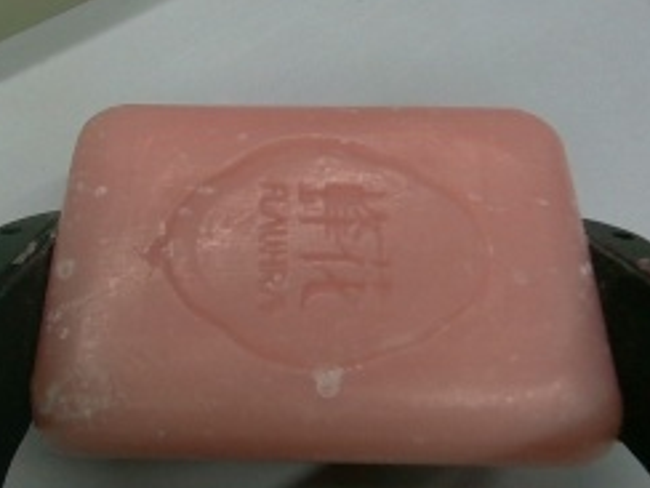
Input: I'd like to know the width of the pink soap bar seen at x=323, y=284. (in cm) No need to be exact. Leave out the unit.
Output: 5
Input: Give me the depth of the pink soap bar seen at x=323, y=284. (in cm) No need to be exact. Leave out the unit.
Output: 7
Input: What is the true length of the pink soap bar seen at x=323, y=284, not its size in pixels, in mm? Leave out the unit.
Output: 71
